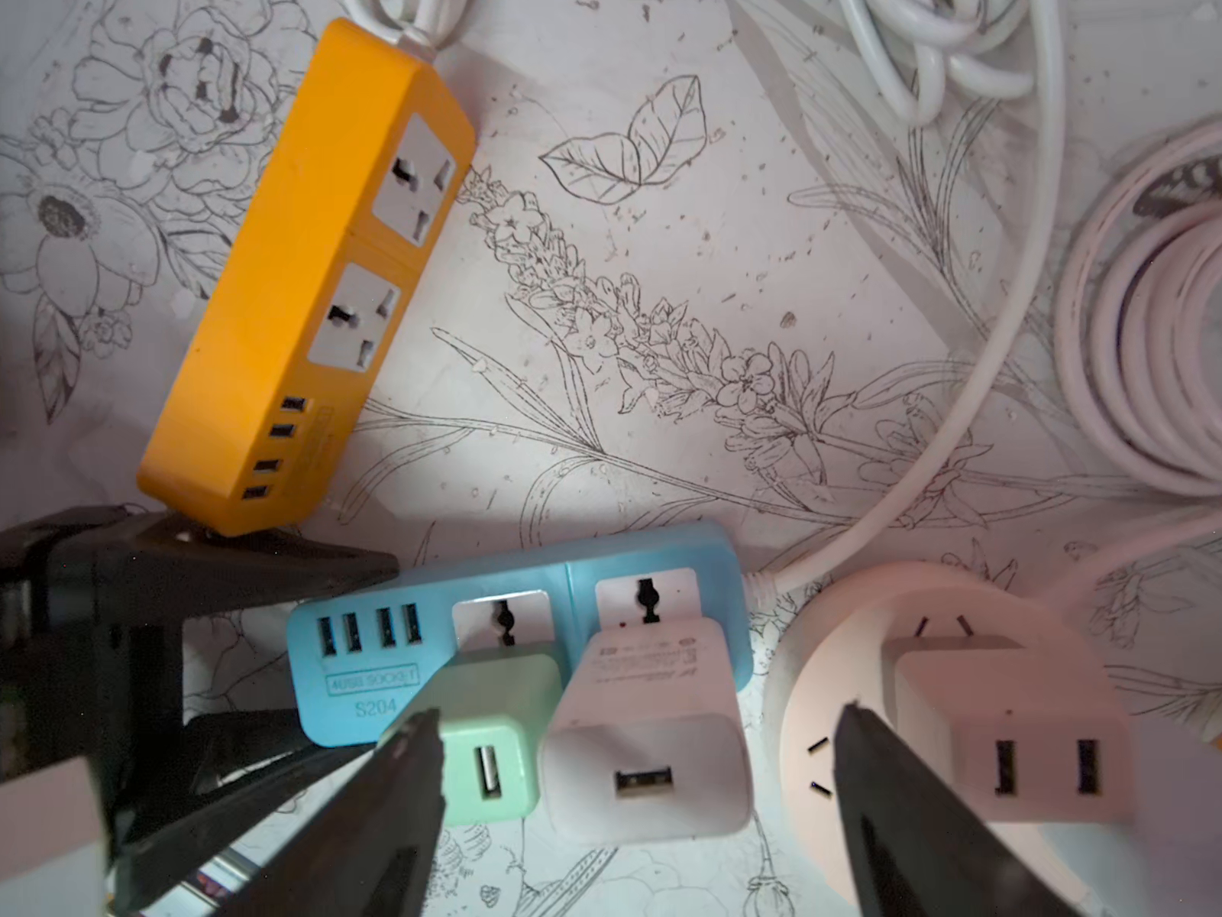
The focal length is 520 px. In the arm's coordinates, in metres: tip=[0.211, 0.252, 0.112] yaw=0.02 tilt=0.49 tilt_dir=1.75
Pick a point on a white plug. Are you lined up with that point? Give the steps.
White plug: at (644, 756)
Where the gripper would land: (651, 676)
Error right in the picture ~ 0.000 m
Error up in the picture ~ -0.012 m
Picture right, in the arm's axes = (cos(yaw), sin(yaw)) = (cos(0.02), sin(0.02)) = (1.000, 0.020)
Picture up, in the arm's axes = (-sin(yaw), cos(yaw)) = (-0.020, 1.000)
Move = error right * picture right + error up * picture up = 0.000 * (1.000, 0.020) + (-0.012) * (-0.020, 1.000) = (0.000, -0.012) m
New position = tip + move = (0.211, 0.252) + (0.000, -0.012) = (0.211, 0.240) m
Distance to move = sqrt(0.000**2 + (-0.012)**2) = 0.012 m
Lined up (within 0.02 m)? 0.012 < 0.02, so yes
